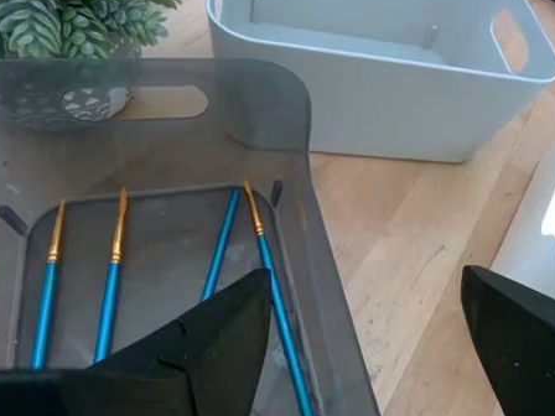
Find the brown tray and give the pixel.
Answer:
[297,144]

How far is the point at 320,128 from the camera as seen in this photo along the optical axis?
0.235m

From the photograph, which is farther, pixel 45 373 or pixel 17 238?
pixel 17 238

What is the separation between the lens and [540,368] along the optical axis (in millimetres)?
68

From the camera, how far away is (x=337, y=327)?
0.202 metres

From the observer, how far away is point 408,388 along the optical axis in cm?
18.9

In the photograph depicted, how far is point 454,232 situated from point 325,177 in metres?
0.088

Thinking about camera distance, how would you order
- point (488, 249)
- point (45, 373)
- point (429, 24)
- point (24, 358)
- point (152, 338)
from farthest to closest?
point (429, 24) > point (488, 249) > point (24, 358) > point (152, 338) > point (45, 373)

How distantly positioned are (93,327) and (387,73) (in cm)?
18.3

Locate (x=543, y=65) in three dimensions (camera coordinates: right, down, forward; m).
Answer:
(0.155, -0.084, 0.216)

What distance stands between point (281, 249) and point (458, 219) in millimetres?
117

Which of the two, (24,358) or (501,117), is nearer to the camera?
(24,358)

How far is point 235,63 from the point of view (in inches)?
6.90

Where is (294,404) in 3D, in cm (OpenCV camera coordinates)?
(0.8, 8.8, 17.9)

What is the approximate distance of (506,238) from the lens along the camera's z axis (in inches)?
9.25

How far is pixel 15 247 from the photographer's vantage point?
0.670 feet

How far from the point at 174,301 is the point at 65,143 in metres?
0.088

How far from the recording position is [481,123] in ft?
0.749
